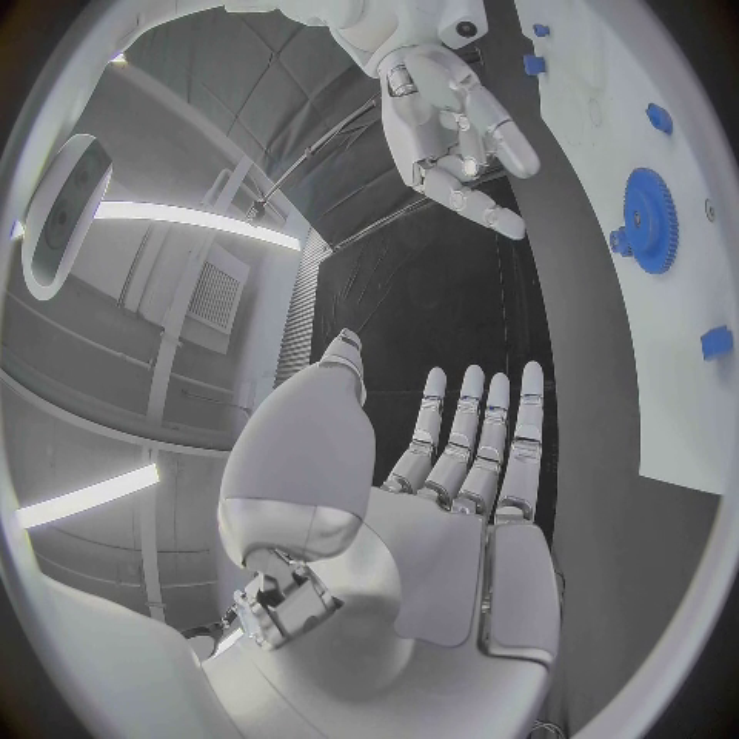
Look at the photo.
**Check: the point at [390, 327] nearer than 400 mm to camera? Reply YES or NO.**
NO

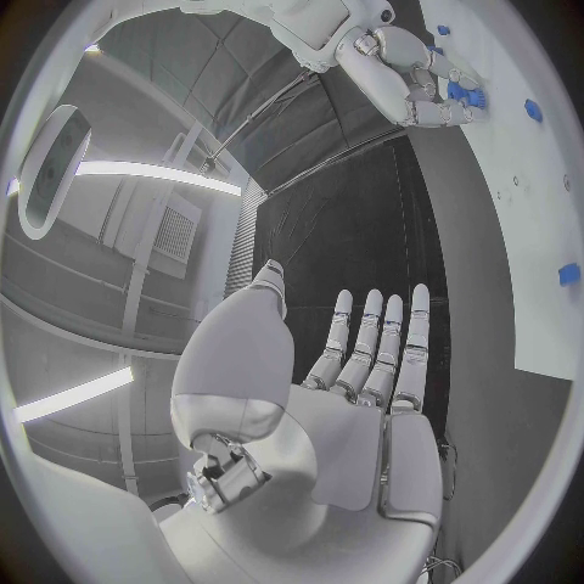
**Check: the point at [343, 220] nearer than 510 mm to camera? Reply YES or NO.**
NO

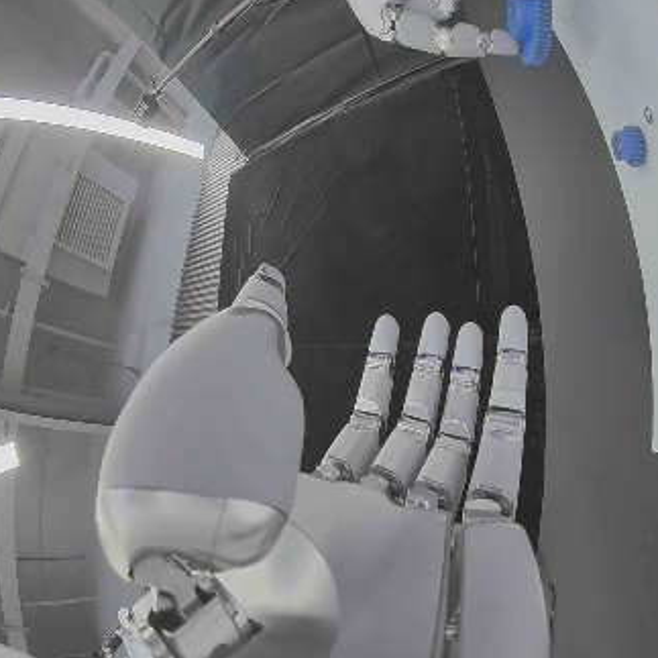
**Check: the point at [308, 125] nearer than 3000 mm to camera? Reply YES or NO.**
YES

